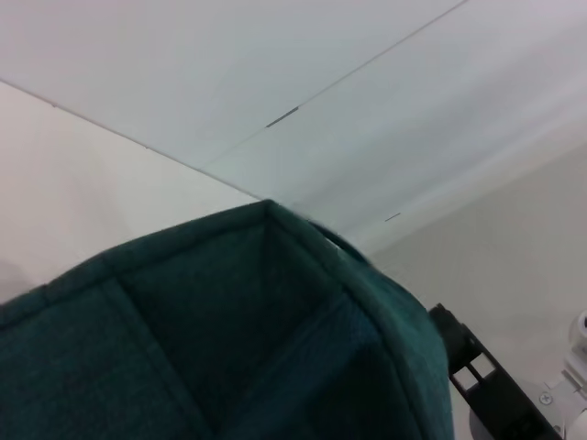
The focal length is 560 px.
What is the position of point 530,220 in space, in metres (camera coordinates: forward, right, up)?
(1.574, 0.678, 0.006)

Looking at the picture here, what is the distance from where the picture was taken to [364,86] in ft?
2.168

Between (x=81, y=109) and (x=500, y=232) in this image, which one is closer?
(x=81, y=109)

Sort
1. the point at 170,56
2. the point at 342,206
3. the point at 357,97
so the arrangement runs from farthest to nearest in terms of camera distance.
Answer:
the point at 342,206 > the point at 357,97 > the point at 170,56

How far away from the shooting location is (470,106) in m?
0.870

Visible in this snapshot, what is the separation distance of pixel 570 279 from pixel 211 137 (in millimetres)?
1287

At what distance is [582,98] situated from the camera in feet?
3.592

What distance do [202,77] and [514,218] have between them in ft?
4.248

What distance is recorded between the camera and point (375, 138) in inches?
32.46

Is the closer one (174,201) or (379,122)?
(174,201)

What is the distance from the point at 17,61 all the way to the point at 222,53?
16.5 centimetres

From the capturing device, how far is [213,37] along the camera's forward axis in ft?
1.536

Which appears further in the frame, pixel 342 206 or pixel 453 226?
pixel 453 226

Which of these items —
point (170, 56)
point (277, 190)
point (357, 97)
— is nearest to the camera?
point (170, 56)

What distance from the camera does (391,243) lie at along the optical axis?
162.6 centimetres

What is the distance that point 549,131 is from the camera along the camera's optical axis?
122.1 cm

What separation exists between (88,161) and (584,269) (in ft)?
4.761

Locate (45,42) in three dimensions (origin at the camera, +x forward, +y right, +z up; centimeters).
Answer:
(39.9, -17.1, 12.7)

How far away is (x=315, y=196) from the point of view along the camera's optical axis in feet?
3.113

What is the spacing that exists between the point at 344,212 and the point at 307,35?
616mm

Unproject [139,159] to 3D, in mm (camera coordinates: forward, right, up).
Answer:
(561, -148, 63)

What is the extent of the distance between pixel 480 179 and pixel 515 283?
1.289 ft

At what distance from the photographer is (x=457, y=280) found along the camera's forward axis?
1609 mm
